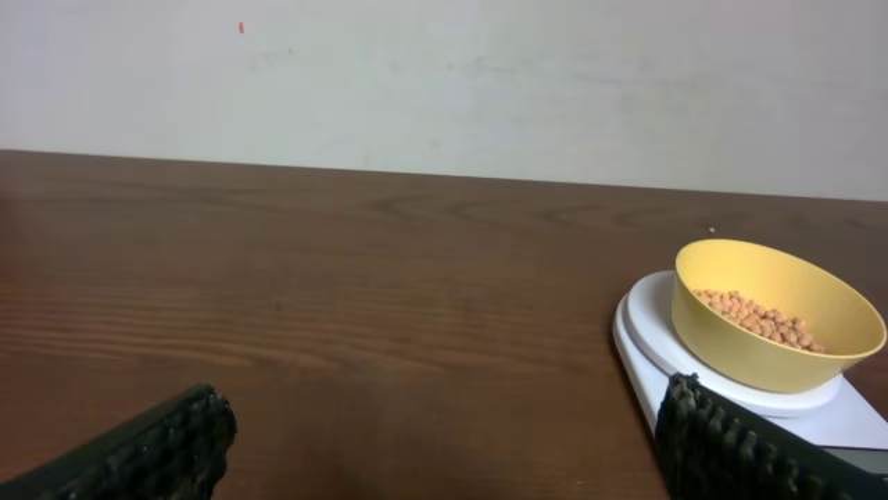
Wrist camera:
Question: For alignment with the white scale at (827, 414), what lateral step should the arm take (cm)? Round it.
Answer: 24 cm to the right.

Question: How far would the fingers have to move in a straight line to touch the pale yellow-green bowl at (719, 264) (cm)? Round it.
Answer: 32 cm.

Question: How far does the hand have to reach forward to get level with the white scale at (827, 414) (cm)? Round it.
Answer: 14 cm.

Question: End effector frame, image vertical: up or down toward the white scale at (827, 414)?
Answer: Down.

